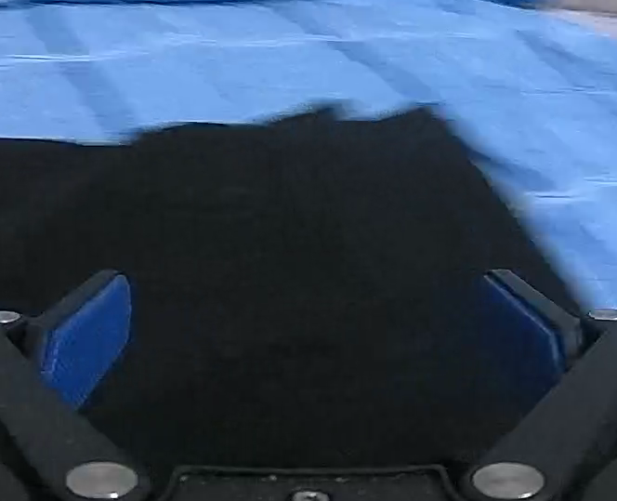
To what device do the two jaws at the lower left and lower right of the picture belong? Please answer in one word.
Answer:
Gripper
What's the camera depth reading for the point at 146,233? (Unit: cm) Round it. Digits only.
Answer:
28
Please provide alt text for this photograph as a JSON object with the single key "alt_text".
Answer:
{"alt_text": "View from a gripper with two open jaws facing dark fabric spread over a lighter surface."}
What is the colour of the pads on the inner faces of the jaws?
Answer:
The pads on the jaws are blue.
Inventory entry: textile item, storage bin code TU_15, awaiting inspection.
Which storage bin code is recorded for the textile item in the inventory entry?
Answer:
Storage bin code TU_15
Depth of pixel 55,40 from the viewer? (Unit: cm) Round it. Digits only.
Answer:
42
